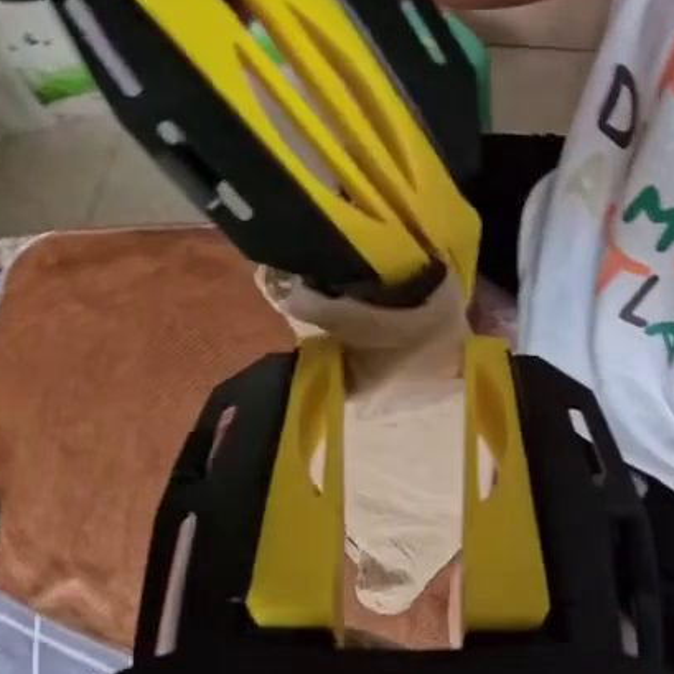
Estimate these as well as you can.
From the lens, the brown mat at <101, 425> is about 32.9 inches away.
Of the spot at <267, 335> and the spot at <15, 84>, the one with the larger depth is the spot at <15, 84>.
The estimated depth of the spot at <528, 50> from the camera is 65.3 inches.
